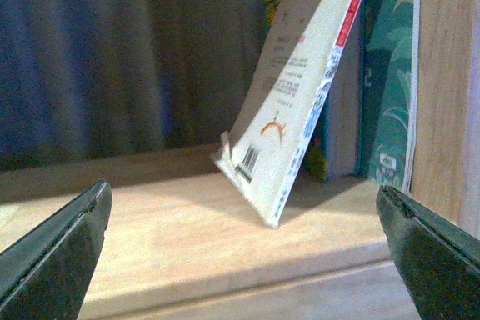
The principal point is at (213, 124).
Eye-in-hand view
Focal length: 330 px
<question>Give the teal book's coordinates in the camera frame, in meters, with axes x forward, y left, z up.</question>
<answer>(0.282, -0.149, 0.046)</answer>
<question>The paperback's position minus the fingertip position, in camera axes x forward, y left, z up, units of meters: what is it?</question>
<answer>(0.158, -0.061, 0.041)</answer>
